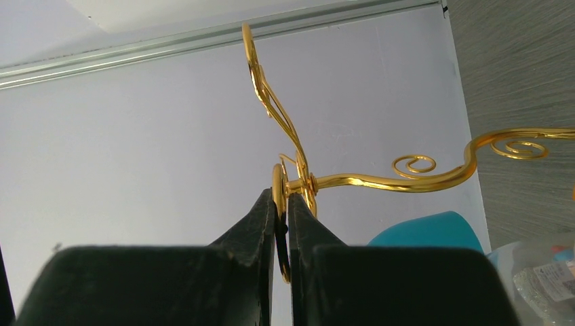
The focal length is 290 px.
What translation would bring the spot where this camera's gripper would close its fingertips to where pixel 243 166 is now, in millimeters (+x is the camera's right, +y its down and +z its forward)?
(-88, -13, 441)

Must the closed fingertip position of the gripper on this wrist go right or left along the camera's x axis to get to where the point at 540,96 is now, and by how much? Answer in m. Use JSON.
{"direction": "right", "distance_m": 0.321}

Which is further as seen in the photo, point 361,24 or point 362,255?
point 361,24

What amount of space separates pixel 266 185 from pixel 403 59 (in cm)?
37.4

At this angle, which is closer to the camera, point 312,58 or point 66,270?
point 66,270

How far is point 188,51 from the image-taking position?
1.886 ft

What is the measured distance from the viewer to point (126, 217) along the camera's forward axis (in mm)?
591

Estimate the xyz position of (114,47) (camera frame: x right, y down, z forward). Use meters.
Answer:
(-0.331, -0.219, 0.550)

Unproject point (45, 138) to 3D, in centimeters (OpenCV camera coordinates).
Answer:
(-49.0, -5.0, 58.2)

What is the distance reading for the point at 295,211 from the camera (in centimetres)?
11.0

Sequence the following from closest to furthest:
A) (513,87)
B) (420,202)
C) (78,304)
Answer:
(78,304), (513,87), (420,202)

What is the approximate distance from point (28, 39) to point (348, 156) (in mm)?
591

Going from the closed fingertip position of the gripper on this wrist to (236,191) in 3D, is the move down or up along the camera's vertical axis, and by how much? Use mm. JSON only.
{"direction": "down", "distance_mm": 38}

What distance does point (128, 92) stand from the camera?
58.0 cm

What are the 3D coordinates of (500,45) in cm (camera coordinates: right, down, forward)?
(30.1, -16.8, 41.3)

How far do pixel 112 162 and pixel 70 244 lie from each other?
0.189m

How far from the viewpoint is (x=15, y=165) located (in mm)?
584

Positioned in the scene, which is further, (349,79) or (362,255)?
(349,79)

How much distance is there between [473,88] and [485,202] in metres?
0.198

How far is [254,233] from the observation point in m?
0.089

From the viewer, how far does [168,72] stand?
1.900ft

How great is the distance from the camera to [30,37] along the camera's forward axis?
0.472 m

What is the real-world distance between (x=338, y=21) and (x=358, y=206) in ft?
1.213

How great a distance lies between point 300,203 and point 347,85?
0.509 meters

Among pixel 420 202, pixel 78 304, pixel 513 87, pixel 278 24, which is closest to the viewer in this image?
pixel 78 304

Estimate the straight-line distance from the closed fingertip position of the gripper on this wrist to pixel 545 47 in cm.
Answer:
40.1

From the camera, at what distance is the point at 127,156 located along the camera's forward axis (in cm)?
58.6
